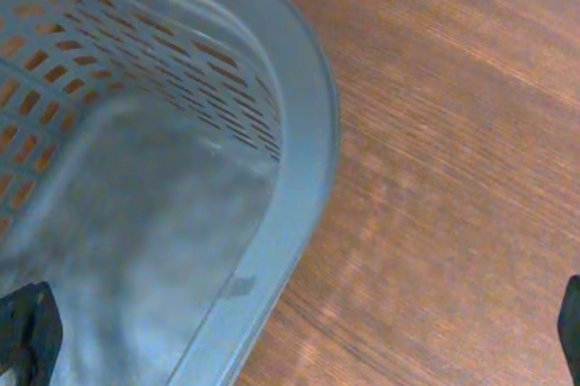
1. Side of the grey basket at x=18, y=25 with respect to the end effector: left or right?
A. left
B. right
A
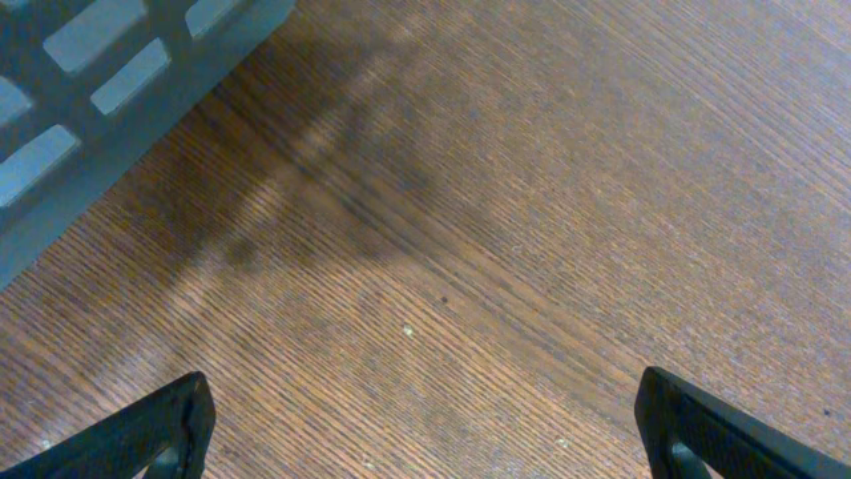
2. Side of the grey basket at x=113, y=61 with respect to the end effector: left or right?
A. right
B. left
B
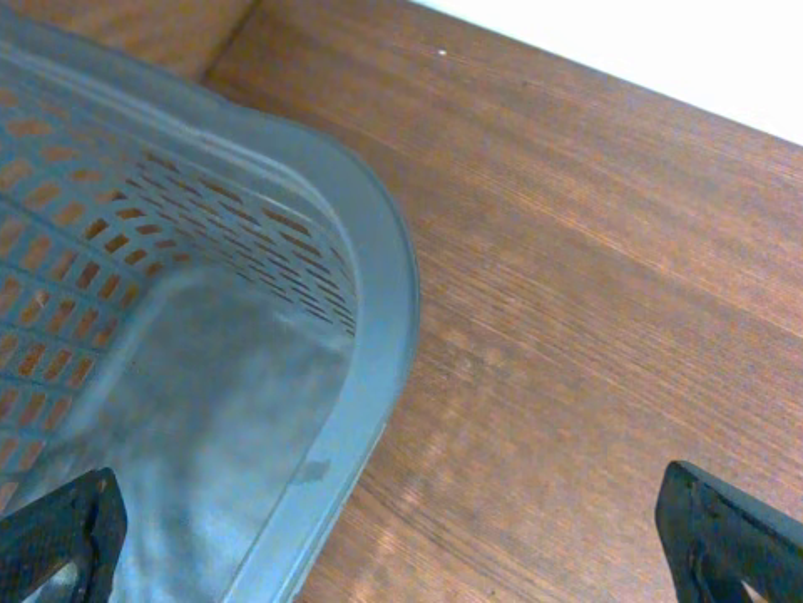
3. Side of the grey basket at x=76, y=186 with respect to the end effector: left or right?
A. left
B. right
A
